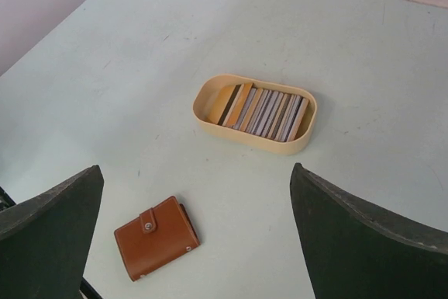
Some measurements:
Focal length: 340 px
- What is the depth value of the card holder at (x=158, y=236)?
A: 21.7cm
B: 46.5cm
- B
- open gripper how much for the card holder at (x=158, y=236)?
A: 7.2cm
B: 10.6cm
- B
